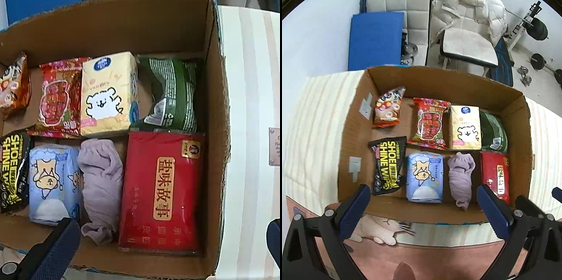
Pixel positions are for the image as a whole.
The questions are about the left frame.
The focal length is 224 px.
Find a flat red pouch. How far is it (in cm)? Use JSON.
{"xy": [162, 193], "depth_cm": 19.0}
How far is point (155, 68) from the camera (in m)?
0.227
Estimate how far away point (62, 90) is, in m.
0.241
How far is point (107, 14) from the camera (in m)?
0.193
